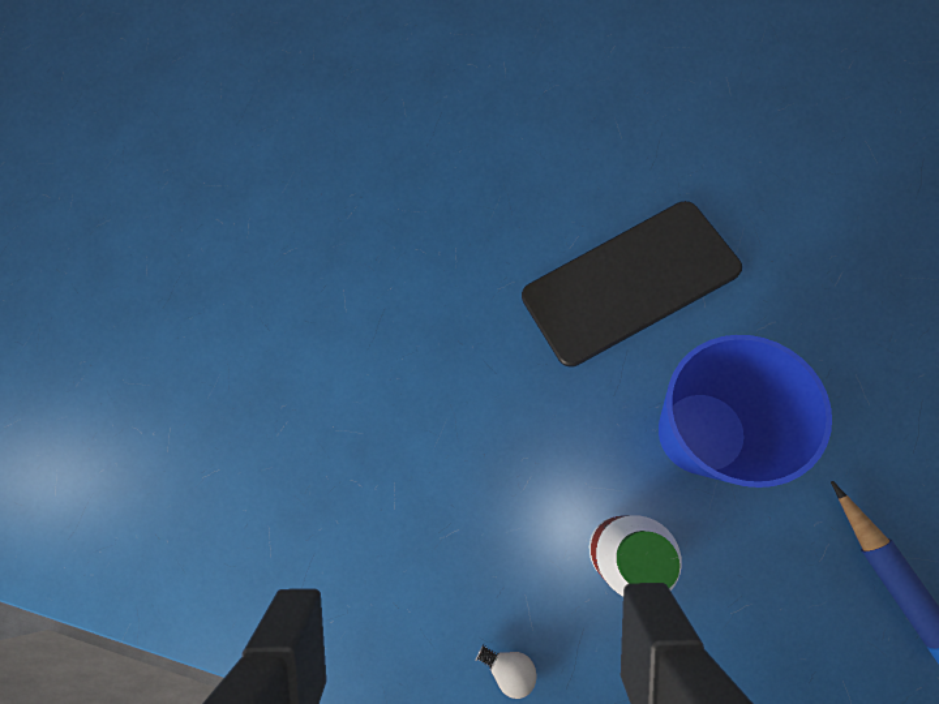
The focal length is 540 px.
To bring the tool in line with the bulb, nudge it right.
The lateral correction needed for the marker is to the right.
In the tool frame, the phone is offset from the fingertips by 12.7 centimeters right, 6.3 centimeters up and 31.6 centimeters forward.
